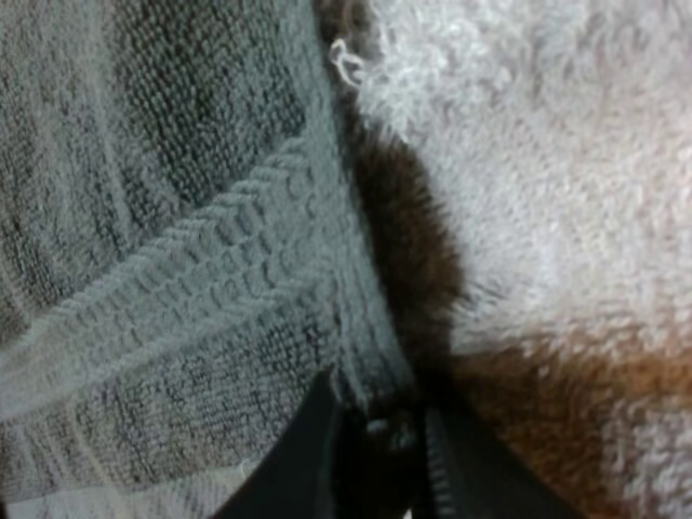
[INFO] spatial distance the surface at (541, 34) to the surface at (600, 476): 6.4 cm
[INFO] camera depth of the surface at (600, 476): 9.7 cm
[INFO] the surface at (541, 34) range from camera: 9.4 cm
